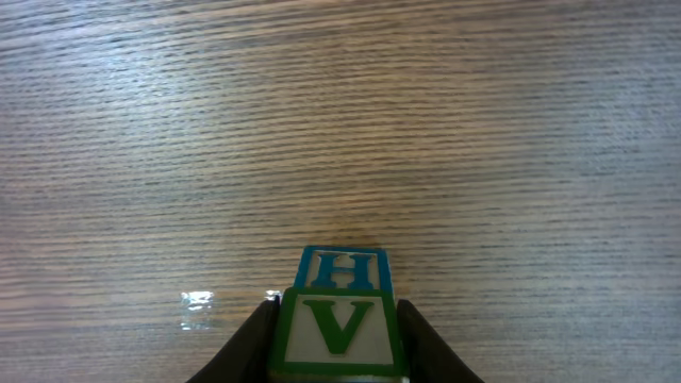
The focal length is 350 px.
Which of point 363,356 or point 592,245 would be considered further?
point 592,245

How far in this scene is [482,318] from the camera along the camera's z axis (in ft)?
0.45

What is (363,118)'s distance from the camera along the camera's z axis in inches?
4.39

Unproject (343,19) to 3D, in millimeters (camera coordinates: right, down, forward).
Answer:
(2, -51, 102)

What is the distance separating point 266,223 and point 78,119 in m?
0.07

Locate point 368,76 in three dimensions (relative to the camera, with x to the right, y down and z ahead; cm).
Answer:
(1.0, -3.5, 10.7)

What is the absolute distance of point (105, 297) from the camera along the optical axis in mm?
137

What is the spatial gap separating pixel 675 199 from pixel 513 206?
5.5cm

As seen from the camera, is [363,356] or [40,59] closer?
[363,356]

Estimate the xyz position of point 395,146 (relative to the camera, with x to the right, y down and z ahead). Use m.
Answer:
(0.019, -0.015, 0.114)

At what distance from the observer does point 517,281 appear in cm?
13.0

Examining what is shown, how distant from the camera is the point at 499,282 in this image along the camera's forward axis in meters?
0.13

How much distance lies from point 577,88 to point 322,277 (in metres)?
0.10

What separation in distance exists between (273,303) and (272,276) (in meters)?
0.04

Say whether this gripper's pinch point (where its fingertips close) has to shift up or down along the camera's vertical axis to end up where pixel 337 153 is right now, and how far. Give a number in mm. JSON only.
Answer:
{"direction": "up", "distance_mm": 47}

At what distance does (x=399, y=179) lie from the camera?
0.12 meters

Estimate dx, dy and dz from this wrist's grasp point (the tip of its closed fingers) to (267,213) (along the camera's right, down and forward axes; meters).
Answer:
(-0.025, -0.027, 0.028)

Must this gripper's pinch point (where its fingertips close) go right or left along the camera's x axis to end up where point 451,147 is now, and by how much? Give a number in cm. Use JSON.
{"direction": "right", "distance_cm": 3.8}

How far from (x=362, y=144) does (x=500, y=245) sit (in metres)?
0.06

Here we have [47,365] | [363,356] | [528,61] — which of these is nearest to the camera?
[363,356]

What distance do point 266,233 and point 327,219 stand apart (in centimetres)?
2.3

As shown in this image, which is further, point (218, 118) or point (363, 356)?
point (218, 118)

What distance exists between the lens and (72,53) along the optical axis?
0.351 feet

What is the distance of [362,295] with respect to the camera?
0.294 feet

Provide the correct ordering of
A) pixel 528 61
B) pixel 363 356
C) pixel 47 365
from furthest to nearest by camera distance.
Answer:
pixel 47 365 > pixel 528 61 > pixel 363 356

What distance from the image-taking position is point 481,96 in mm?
108

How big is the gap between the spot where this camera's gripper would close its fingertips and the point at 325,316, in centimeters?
1.3
